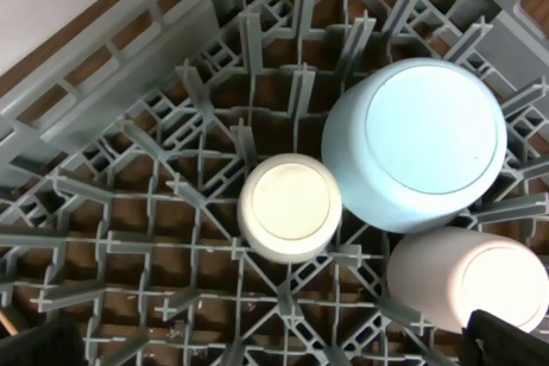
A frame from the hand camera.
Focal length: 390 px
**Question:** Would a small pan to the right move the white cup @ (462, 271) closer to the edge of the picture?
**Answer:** no

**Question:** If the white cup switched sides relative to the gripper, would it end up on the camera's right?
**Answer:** no

